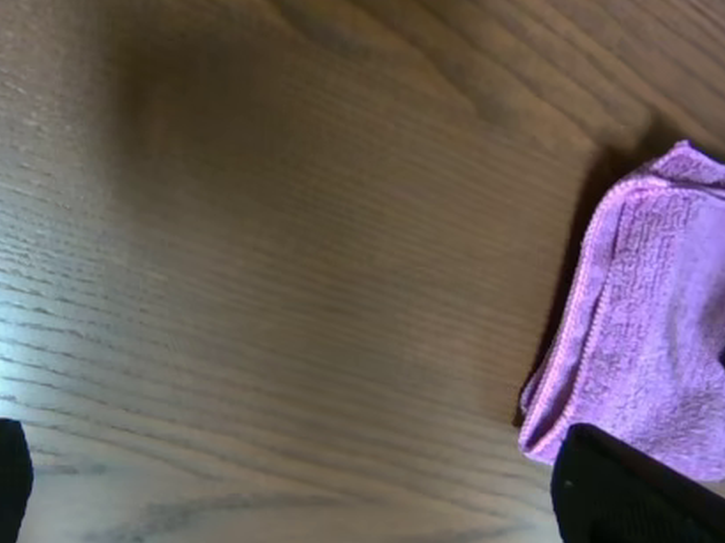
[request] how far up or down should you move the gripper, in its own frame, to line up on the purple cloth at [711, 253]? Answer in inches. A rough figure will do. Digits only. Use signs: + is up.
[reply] -2
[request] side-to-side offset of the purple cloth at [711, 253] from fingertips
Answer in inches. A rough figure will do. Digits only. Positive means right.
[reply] +8
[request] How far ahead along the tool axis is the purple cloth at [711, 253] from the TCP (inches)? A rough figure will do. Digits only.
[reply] 7
